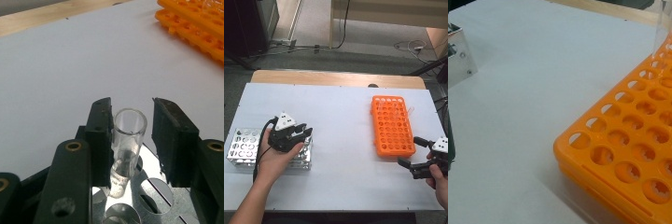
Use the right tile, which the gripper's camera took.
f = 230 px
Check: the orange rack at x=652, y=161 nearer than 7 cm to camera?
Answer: No
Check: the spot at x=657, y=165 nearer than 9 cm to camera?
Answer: No
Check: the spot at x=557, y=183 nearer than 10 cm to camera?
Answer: No
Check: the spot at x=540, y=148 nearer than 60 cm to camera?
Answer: Yes
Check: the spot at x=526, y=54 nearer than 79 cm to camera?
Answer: Yes
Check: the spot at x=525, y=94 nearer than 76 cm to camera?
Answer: Yes
